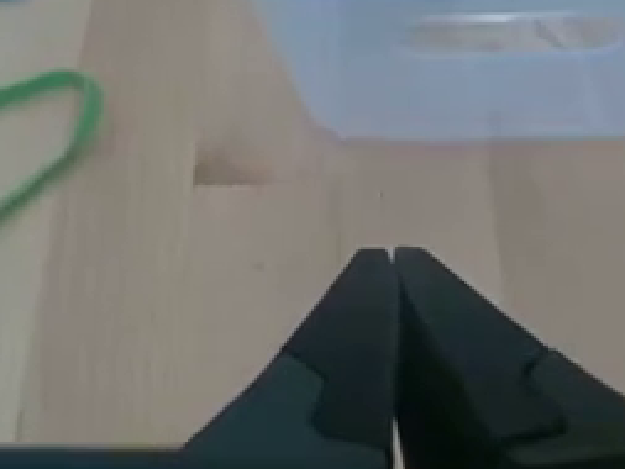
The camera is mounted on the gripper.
How far does the surface at column 337, row 30 lie from the point of view of this shot? Report lengths in inches.
Answer: Around 7.9 inches.
Give me the depth of the surface at column 156, row 440. Report lengths in inches.
Answer: Around 8.9 inches.
Where along the depth axis is the surface at column 253, row 171, counting from the camera? Report lengths in inches.
Answer: Around 10.1 inches.
Would you say the surface at column 562, row 3 is behind the surface at column 117, row 72, depth-wise, from the camera's view? Return a boolean.
Answer: False
